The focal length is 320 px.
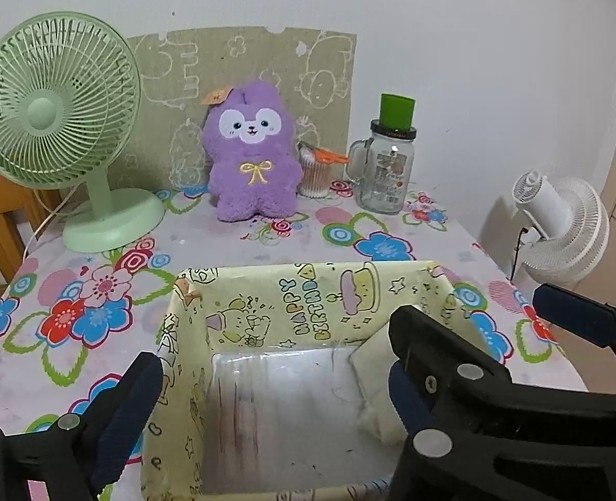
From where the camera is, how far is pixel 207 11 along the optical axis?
1.268ft

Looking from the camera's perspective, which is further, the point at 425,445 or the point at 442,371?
the point at 442,371

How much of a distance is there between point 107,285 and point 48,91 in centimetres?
23.7

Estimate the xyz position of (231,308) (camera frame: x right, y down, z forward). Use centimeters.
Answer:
(-5.5, 4.2, 22.5)

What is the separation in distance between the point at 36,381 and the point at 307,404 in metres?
0.26

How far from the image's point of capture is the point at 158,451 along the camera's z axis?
0.11 meters

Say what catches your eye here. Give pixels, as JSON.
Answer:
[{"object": "clear plastic bag", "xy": [270, 406]}]

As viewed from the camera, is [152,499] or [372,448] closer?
[152,499]

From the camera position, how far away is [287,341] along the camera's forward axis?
25.2 centimetres

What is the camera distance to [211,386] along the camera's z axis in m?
0.23

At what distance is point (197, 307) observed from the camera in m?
0.21

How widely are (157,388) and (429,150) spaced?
2.206 feet

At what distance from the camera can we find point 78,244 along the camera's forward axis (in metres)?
0.37

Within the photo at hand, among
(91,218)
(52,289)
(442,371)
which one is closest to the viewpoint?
(442,371)

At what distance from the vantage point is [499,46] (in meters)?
0.51

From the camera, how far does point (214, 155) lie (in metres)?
0.44

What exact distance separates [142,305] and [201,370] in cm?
14.2

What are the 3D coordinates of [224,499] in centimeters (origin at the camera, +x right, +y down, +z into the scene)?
(-3.1, 9.9, 9.6)
